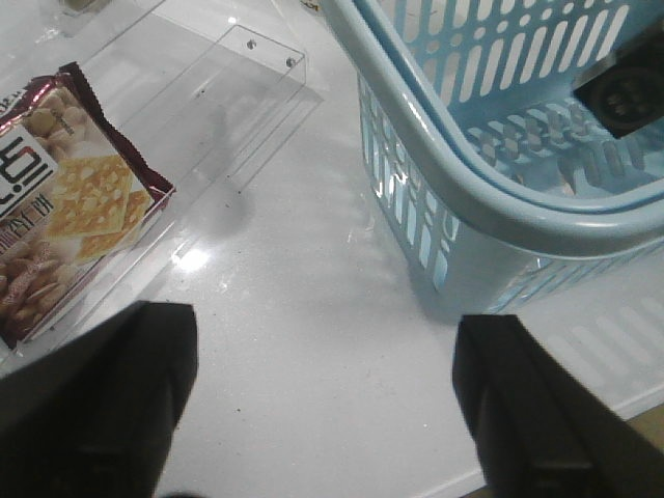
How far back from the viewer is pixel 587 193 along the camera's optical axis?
40.1 cm

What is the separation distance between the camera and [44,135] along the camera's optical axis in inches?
11.80

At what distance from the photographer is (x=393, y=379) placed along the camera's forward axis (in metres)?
0.336

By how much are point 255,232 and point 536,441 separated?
1.104ft

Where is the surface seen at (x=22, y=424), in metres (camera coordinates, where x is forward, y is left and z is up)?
(0.066, 0.040, -0.026)

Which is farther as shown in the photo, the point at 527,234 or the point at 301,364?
the point at 301,364

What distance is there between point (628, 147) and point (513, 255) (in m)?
0.254

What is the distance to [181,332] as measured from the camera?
9.9 centimetres

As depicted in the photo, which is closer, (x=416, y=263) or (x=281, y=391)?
(x=281, y=391)

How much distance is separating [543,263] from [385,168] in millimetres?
129

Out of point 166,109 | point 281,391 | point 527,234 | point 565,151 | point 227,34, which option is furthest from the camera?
point 227,34

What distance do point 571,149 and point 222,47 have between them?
33.9 cm

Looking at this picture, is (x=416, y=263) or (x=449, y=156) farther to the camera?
(x=416, y=263)

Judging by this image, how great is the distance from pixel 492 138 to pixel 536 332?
16.8 centimetres

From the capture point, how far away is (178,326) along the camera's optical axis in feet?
0.329

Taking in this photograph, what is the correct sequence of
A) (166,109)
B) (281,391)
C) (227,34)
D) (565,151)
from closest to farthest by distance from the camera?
(281,391) → (565,151) → (166,109) → (227,34)

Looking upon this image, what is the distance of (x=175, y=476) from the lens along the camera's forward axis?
30.7 cm

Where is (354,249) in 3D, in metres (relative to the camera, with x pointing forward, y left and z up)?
(0.387, -0.016, -0.018)

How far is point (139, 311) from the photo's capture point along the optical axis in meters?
0.103

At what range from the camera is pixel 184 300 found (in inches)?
14.41

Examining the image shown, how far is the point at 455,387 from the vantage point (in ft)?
0.350

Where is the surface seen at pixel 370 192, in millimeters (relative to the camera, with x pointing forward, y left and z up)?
(416, -31, 27)

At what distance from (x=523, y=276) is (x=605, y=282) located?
136 millimetres
